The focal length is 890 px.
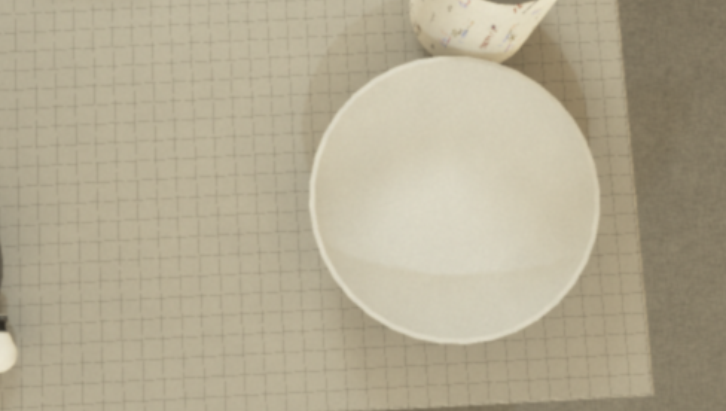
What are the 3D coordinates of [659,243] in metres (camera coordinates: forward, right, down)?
(1.543, 0.503, 0.065)

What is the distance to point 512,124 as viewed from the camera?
24.11 inches

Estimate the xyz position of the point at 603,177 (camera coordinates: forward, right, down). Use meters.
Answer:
(0.630, 0.166, -0.019)

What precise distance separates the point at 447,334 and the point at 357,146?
139 mm

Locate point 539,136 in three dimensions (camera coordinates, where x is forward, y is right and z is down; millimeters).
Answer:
(607, 118, -46)

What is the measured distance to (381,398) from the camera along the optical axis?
1.965 feet

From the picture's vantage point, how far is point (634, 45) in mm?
1589

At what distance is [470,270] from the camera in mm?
610

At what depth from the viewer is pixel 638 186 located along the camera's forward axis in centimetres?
155.5

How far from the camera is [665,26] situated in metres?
1.598

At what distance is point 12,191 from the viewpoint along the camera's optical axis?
601 millimetres

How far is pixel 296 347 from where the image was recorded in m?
0.600

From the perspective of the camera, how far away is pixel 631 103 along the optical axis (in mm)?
1574
